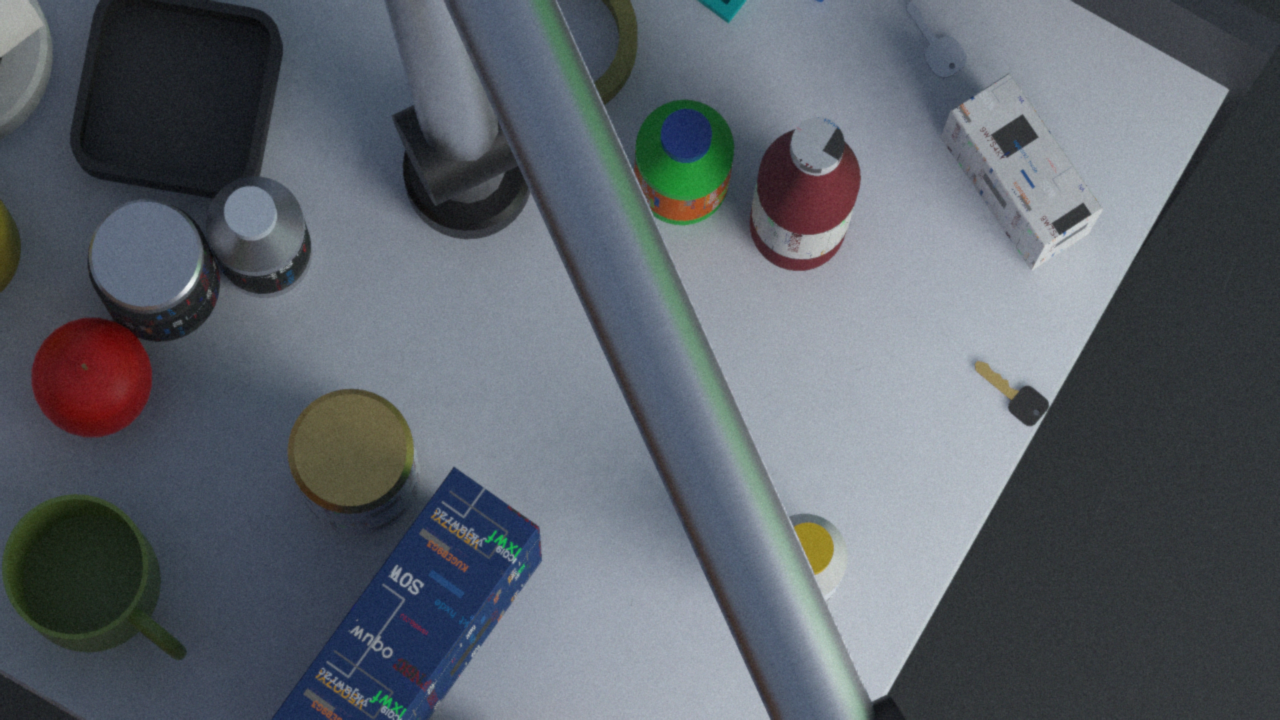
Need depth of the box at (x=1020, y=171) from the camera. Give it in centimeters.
260 cm, roughly.
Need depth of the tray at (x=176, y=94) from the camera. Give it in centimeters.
267 cm, roughly.
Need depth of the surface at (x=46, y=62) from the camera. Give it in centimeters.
265 cm, roughly.
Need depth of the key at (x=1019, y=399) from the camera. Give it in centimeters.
265 cm, roughly.
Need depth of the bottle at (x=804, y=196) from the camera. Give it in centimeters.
250 cm, roughly.
